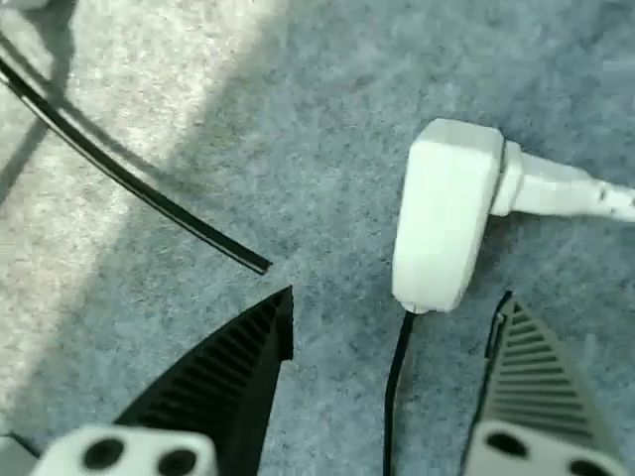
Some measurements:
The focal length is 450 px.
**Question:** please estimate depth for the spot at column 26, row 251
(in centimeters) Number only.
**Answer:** 15.2

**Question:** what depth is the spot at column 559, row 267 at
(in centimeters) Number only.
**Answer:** 15.3

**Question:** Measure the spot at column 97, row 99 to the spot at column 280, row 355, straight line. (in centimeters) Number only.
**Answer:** 9.1

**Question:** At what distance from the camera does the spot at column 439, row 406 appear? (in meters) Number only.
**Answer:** 0.180

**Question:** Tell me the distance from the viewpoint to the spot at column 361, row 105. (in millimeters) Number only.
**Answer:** 131

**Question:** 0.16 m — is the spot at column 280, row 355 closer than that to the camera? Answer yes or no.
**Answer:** yes

